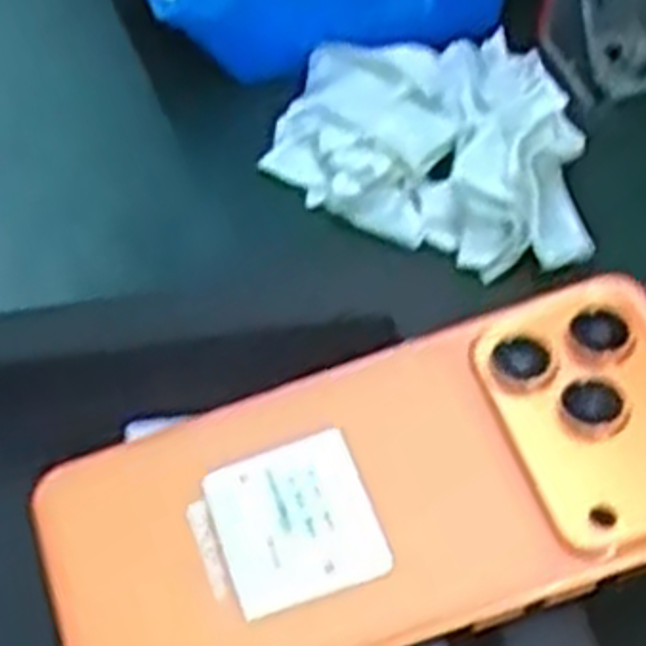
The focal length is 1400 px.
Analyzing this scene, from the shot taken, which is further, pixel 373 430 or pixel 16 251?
pixel 16 251

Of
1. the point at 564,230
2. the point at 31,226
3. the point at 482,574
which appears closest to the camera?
the point at 482,574

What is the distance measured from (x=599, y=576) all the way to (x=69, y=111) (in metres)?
0.258

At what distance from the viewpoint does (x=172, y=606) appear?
33.1 cm

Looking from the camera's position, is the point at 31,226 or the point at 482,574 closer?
the point at 482,574

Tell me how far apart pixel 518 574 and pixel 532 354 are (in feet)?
0.194

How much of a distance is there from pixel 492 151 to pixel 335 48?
0.071 metres

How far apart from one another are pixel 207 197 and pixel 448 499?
16.8 cm

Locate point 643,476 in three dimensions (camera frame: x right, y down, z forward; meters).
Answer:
(0.074, 0.036, 0.331)

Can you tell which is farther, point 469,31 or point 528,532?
point 469,31

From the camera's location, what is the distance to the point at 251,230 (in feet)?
1.507

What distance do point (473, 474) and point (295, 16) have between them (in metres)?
0.182

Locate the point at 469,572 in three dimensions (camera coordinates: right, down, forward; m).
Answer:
(0.033, 0.057, 0.322)

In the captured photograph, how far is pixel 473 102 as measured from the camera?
0.459 m

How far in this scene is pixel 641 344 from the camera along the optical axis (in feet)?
1.148

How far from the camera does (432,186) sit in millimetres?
438

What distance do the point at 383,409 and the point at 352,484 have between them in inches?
0.86

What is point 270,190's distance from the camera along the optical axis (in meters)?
0.457

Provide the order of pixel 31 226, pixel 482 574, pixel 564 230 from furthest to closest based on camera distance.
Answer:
pixel 31 226 > pixel 564 230 > pixel 482 574

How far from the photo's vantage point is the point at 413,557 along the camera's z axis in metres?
0.328

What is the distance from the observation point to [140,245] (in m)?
0.470

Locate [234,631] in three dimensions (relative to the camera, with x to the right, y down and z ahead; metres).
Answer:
(-0.021, 0.072, 0.326)

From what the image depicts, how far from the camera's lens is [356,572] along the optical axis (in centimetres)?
33.0
